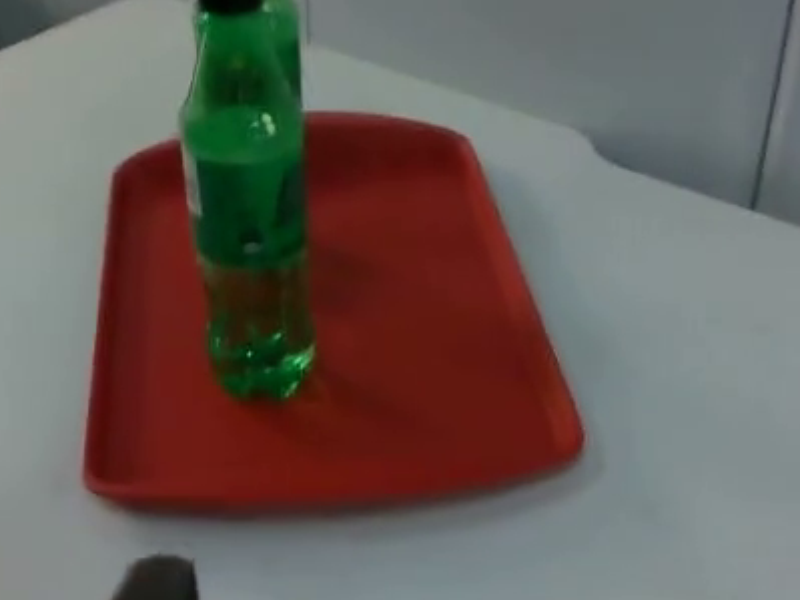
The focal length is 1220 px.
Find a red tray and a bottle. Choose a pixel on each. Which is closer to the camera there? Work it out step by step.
Red tray: at (432, 394), depth ≈ 66.7 cm
Bottle: at (241, 113), depth ≈ 57.7 cm
Compare the depths: 57.7 < 66.7
Closer to the camera: bottle
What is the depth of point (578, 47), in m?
0.859
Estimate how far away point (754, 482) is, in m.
0.599
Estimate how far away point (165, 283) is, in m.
0.771
